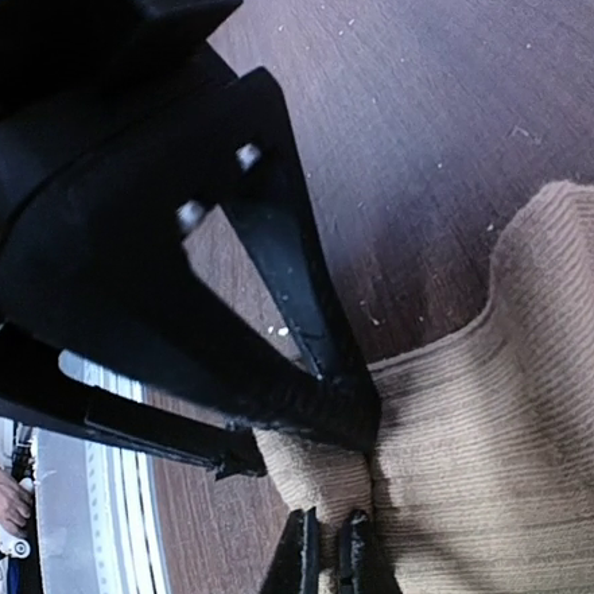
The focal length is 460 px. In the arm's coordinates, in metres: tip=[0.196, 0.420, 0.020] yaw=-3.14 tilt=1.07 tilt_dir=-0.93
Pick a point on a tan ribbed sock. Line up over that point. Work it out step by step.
Tan ribbed sock: pixel (561, 465)
Spot straight below the gripper: (364, 522)
Offset right in the image ≈ 0.052 m
Offset up in the image ≈ 0.012 m
Image right, in the arm's axes = (cos(yaw), sin(yaw)) = (cos(-3.14), sin(-3.14)) = (-1.000, -0.002)
Image up, in the arm's axes = (-sin(yaw), cos(yaw)) = (0.002, -1.000)
Move = offset right · image right + offset up · image up = 0.052 · (-1.000, -0.002) + 0.012 · (0.002, -1.000) = (-0.052, -0.012) m
Goal = tip + move = (0.196, 0.420) + (-0.052, -0.012) = (0.144, 0.408) m
Length of the move = √((-0.052)² + (-0.012)²) = 0.053 m
Lined up to begin with (within 0.02 m)? 0.053 ≥ 0.02, so no
